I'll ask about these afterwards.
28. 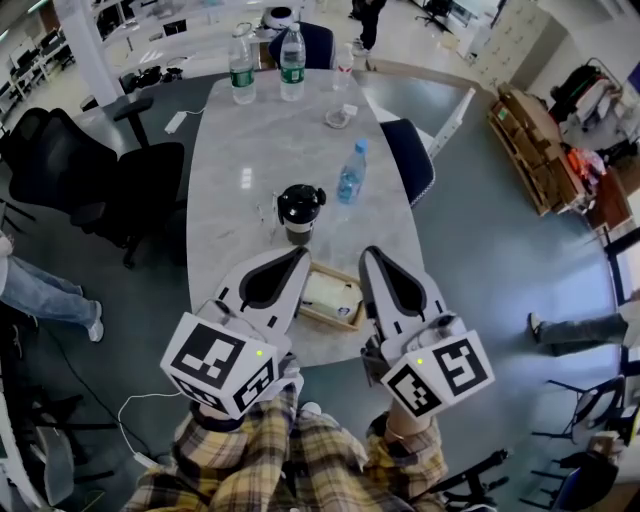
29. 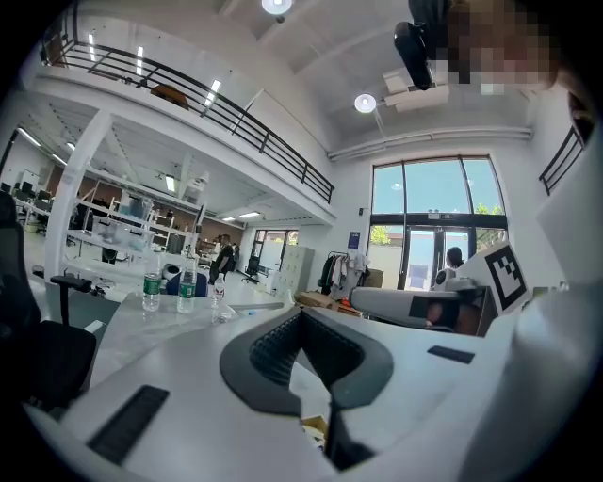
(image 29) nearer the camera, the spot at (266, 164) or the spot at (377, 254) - the spot at (266, 164)
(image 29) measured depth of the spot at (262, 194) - 3.45 metres
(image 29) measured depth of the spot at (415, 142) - 2.86 metres
